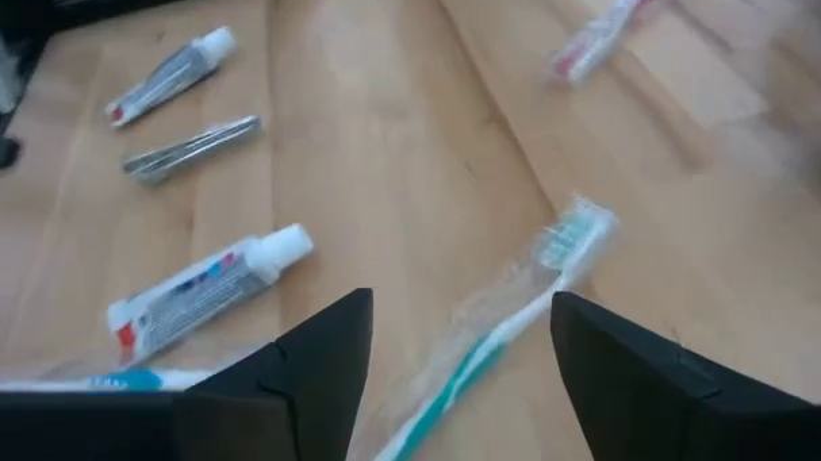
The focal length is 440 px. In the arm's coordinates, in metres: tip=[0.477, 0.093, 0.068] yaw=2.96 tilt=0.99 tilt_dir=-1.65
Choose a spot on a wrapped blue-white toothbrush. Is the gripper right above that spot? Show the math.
Wrapped blue-white toothbrush: pixel (507, 323)
Going straight down, the gripper lands at: (487, 392)
Gap right in the image ≈ 0.010 m
Gap up in the image ≈ 0.026 m
Image right, in the arm's axes = (cos(yaw), sin(yaw)) = (cos(2.96), sin(2.96)) = (-0.984, 0.181)
Image up, in the arm's axes = (-sin(yaw), cos(yaw)) = (-0.181, -0.984)
Move = gap right * image right + gap up * image up = 0.010 * (-0.984, 0.181) + 0.026 * (-0.181, -0.984) = (-0.015, -0.024) m
New position = tip + move = (0.477, 0.093) + (-0.015, -0.024) = (0.462, 0.069) m
Length of the move = sqrt((-0.015)^2 + (-0.024)^2) = 0.028 m
Lined up (within 0.02 m)? 0.028 >= 0.02, so no
